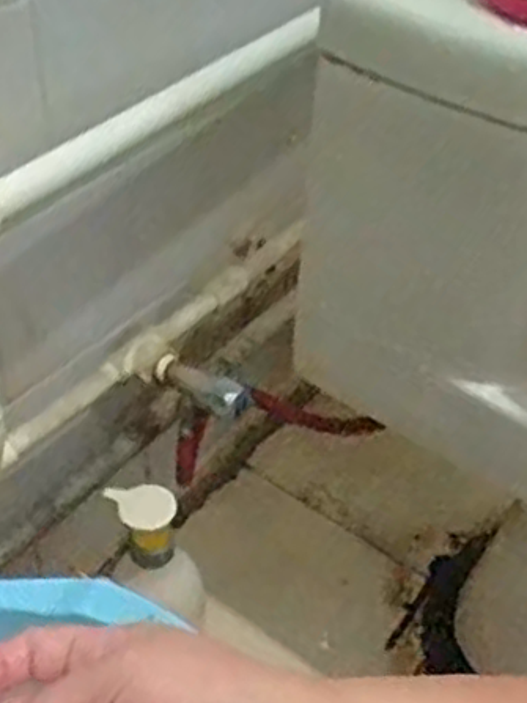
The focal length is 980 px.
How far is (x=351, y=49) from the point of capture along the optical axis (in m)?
0.547

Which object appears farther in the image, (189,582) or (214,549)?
(214,549)

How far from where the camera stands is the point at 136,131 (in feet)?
2.207

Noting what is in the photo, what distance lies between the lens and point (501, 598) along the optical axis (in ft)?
2.973

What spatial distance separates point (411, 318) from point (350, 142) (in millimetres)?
124

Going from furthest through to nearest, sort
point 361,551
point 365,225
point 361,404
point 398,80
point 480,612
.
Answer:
point 361,551, point 480,612, point 361,404, point 365,225, point 398,80

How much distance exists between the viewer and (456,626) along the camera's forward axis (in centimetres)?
93.6

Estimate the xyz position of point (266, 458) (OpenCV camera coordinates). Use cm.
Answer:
(0.4, 12.2, 110.9)

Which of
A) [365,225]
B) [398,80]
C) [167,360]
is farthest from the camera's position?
[167,360]

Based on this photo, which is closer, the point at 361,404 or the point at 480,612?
the point at 361,404

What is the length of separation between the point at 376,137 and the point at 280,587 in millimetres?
583

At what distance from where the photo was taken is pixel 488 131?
0.526m

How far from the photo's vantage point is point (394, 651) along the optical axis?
0.946 meters

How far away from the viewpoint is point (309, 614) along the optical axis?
39.64 inches

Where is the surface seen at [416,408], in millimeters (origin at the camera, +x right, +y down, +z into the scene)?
(103, 39, 659)

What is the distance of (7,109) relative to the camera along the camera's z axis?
627mm

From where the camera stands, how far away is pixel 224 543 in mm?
1035

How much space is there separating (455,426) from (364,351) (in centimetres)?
7.9

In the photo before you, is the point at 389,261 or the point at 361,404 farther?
the point at 361,404

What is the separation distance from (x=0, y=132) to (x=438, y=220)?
28.3 cm

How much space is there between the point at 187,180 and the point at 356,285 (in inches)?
11.94

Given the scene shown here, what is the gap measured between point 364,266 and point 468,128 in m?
0.132

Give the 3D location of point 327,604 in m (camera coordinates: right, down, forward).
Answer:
(0.067, 0.264, 1.009)
